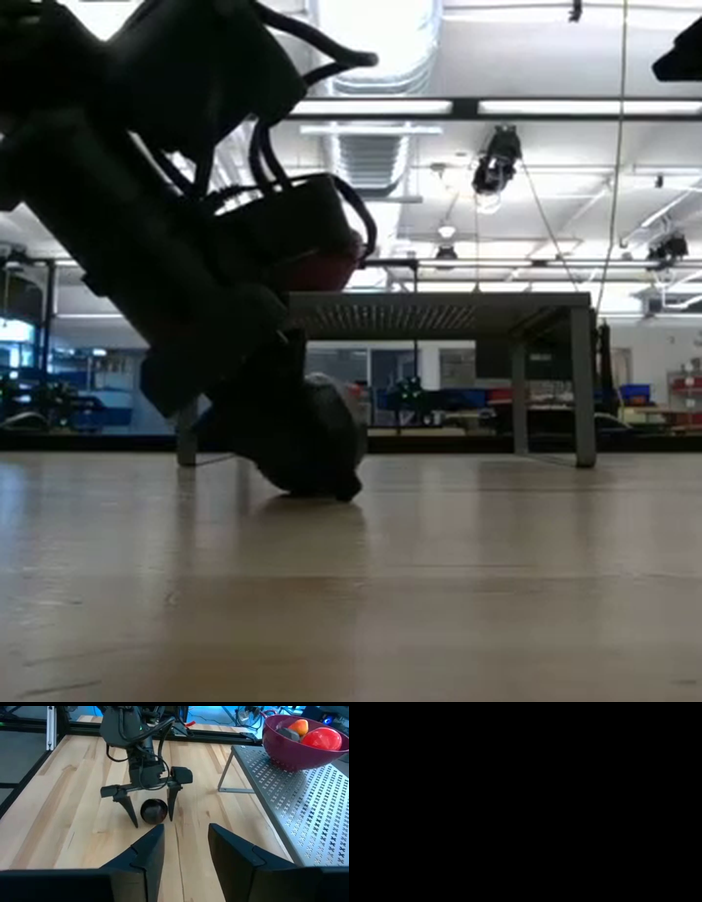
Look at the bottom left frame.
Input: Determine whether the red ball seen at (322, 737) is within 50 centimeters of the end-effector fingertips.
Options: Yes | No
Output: Yes
